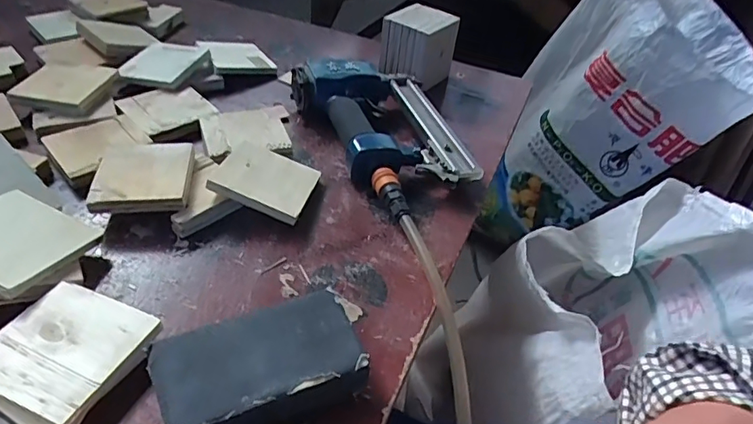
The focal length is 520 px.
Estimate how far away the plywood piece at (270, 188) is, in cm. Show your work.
Edges: (221, 162), (307, 200)
True span ≈ 9.5 cm
Span in the image = √((307 − 221)² + (200 − 162)²) = 94 px
Depth = focal length × true span ÷ span in the image = 520 × 9.5 ÷ 94 = 52.6 cm
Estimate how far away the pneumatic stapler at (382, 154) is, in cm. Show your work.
Edges: (294, 66), (406, 214)
True span ≈ 22.1 cm
Span in the image = √((406 − 294)² + (214 − 66)²) = 186 px
Depth = focal length × true span ÷ span in the image = 520 × 22.1 ÷ 186 = 61.8 cm
